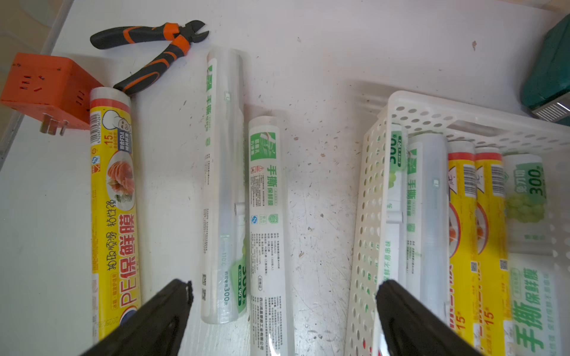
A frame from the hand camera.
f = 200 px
Which way should the yellow roll near x=113, y=200 be pushed to move it toward the middle of the photo, right or left?
right
If the yellow roll near x=113, y=200 were pushed straight toward the white roll near x=266, y=216, which way would it move from the camera's view, right or left?
right
